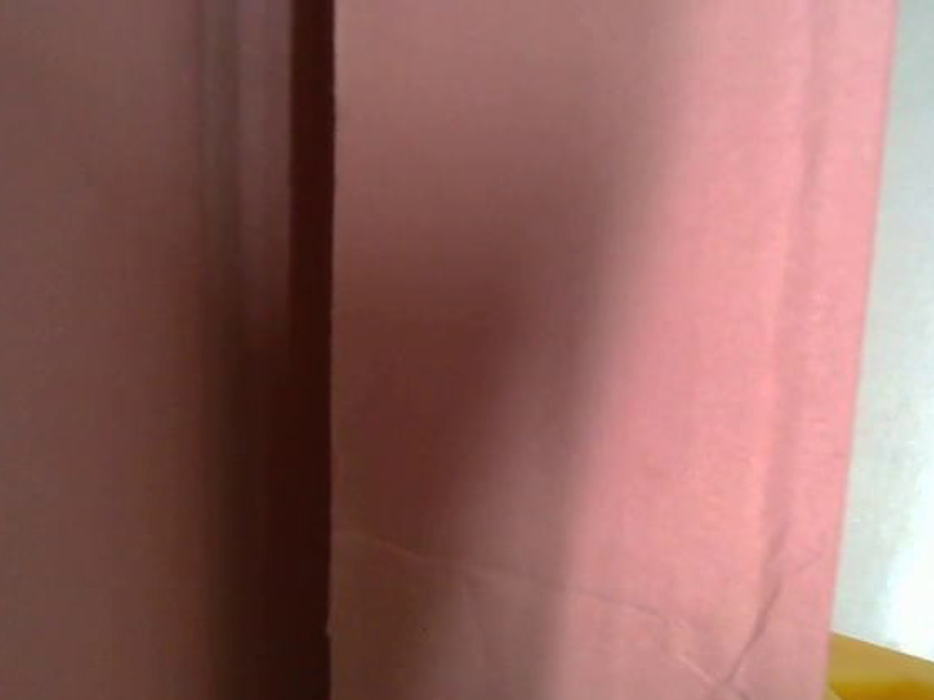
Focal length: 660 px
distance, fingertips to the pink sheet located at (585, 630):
3.8 cm
